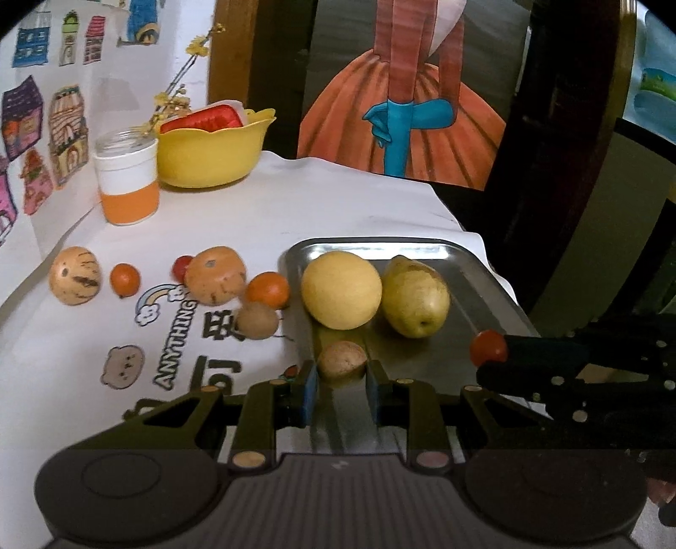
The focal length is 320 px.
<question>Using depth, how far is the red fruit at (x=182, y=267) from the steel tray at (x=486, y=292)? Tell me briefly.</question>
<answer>approx 28.1 centimetres</answer>
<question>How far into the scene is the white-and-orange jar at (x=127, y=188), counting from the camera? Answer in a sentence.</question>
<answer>It's roughly 27.9 centimetres from the lens.</answer>
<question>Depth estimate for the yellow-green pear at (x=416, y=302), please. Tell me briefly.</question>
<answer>Looks like 21.0 centimetres.</answer>
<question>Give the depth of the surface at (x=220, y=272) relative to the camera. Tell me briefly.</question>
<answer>Somewhere near 21.5 centimetres.</answer>
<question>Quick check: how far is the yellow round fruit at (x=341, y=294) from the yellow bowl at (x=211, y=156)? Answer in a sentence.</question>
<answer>It comes to 27.5 centimetres.</answer>
